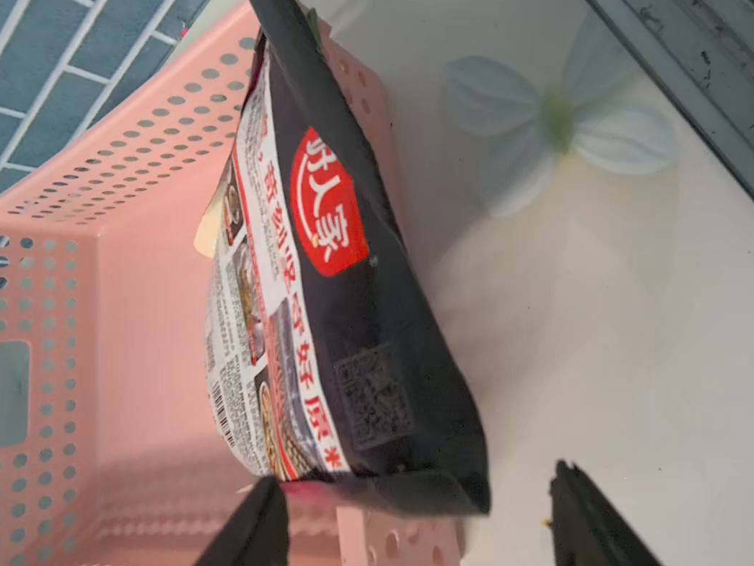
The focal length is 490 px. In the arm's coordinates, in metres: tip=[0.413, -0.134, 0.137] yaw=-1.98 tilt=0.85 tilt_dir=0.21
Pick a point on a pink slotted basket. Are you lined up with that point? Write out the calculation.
Pink slotted basket: pixel (105, 479)
Going straight down, the gripper lands at: (583, 402)
Error right in the image ~ -0.363 m
Error up in the image ~ -0.085 m
Image right, in the arm's axes = (cos(yaw), sin(yaw)) = (cos(-1.98), sin(-1.98)) = (-0.398, -0.917)
Image up, in the arm's axes = (-sin(yaw), cos(yaw)) = (0.917, -0.398)
Move = error right * image right + error up * image up = -0.363 * (-0.398, -0.917) + (-0.085) * (0.917, -0.398) = (0.067, 0.367) m
Target = tip + move = (0.413, -0.134) + (0.067, 0.367) = (0.480, 0.233) m
Length of the move = sqrt(0.067**2 + 0.367**2) = 0.373 m
Lined up (within 0.02 m)? 0.373 >= 0.02, so no
